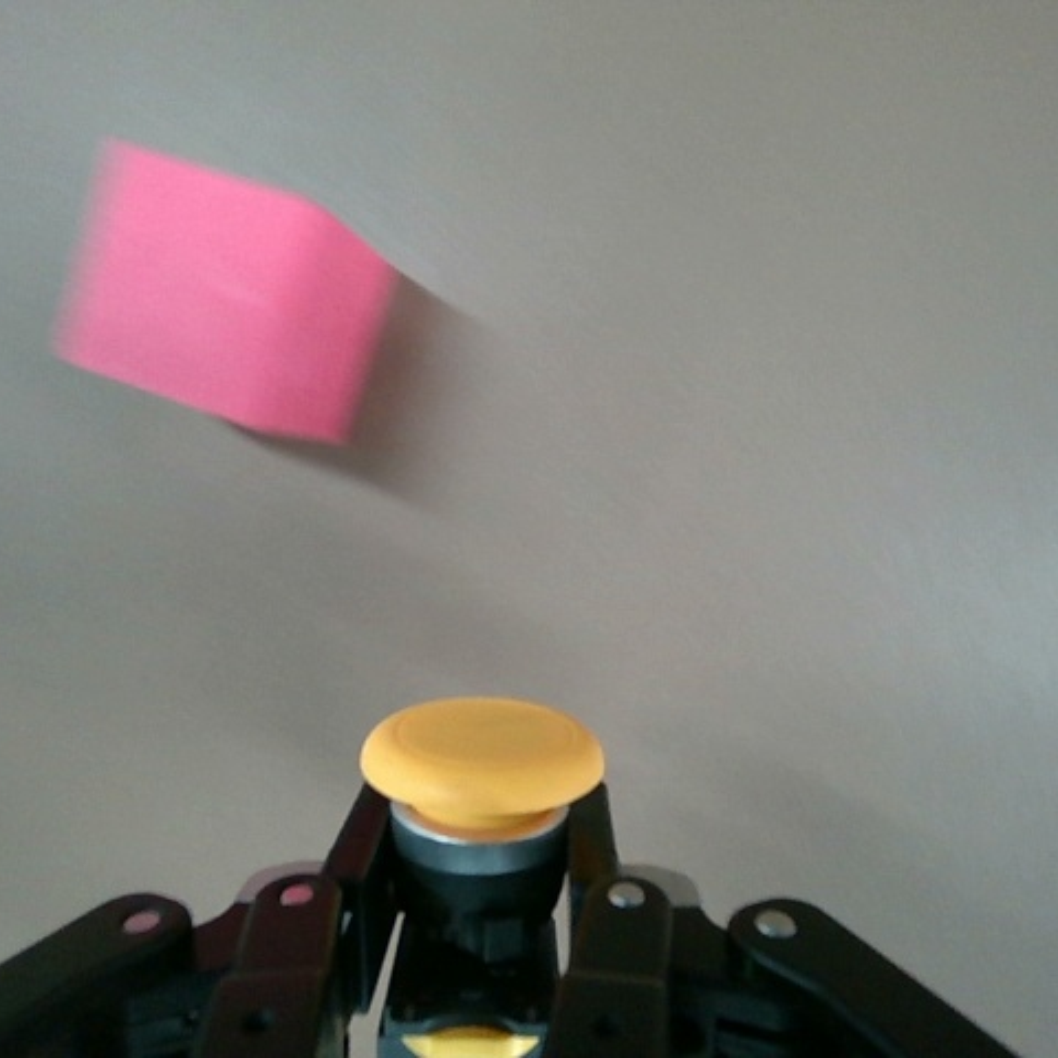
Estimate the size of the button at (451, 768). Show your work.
Real span ≈ 3.8 cm
Edges: (362, 768), (605, 768)
Apparent span = 605 - 362 = 243 px
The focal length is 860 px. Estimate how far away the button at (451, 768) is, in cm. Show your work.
Depth = focal length · real span / apparent span = 860 · 3.8 / 243 = 13.4 cm
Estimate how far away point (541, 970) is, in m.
0.133
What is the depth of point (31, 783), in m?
0.301
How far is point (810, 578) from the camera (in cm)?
25.3
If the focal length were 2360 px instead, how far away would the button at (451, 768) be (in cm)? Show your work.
Depth = focal length · real span / apparent span = 2360 · 3.8 / 243 = 36.9 cm
